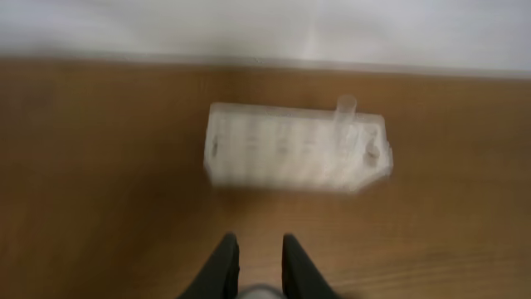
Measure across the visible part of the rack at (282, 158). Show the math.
Real size ≈ 18.1 cm
Edge pixels: (205, 142), (390, 149)
Size in pixels = √((390 − 205)² + (149 − 142)²) = 185 px
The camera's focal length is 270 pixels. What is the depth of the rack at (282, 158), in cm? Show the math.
Distance from the camera = focal length × real size ÷ size in pixels = 270 × 18.1 ÷ 185 = 26.4 cm
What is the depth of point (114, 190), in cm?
32.0
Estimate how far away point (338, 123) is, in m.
0.266
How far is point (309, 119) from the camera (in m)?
0.266
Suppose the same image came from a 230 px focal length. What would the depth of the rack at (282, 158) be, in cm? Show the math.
Distance from the camera = focal length × real size ÷ size in pixels = 230 × 18.1 ÷ 185 = 22.5 cm
